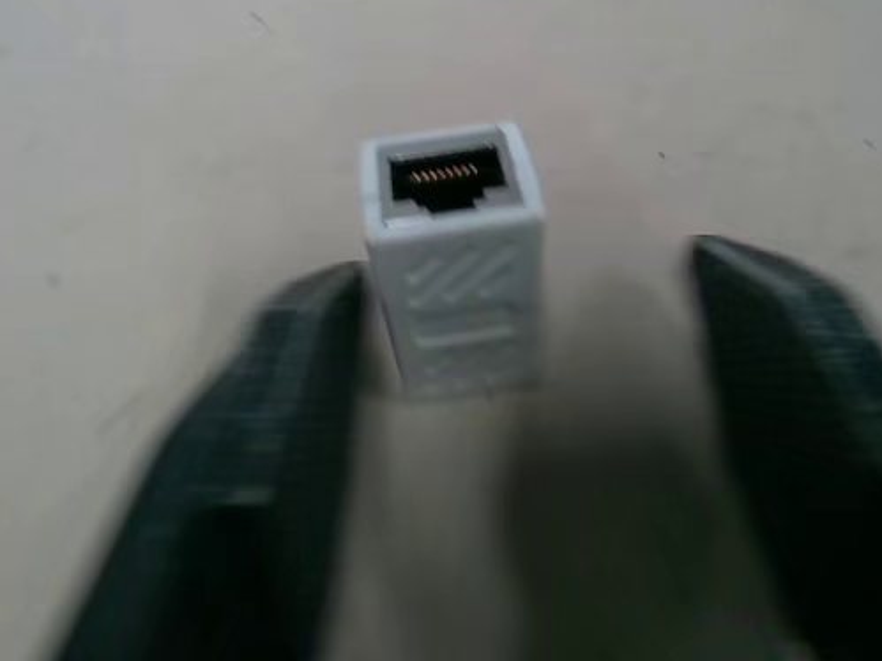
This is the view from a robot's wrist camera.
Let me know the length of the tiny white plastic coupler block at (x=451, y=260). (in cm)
approximately 4 cm
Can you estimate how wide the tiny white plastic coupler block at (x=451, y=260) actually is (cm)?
approximately 2 cm
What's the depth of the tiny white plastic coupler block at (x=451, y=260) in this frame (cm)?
approximately 9 cm
